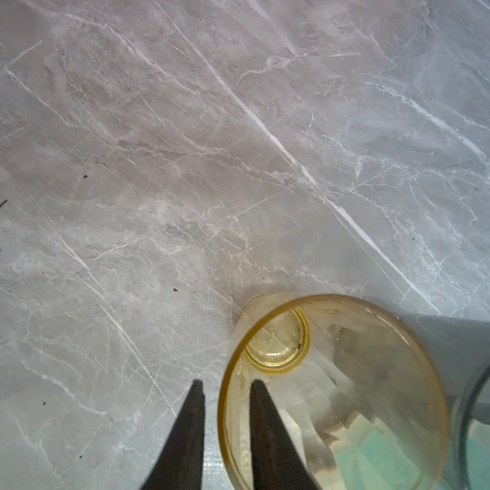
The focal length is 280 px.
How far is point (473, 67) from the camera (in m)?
0.260
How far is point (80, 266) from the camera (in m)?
0.244
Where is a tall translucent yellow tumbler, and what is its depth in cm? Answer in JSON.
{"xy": [299, 346], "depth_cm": 23.5}
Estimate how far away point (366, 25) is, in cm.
26.5
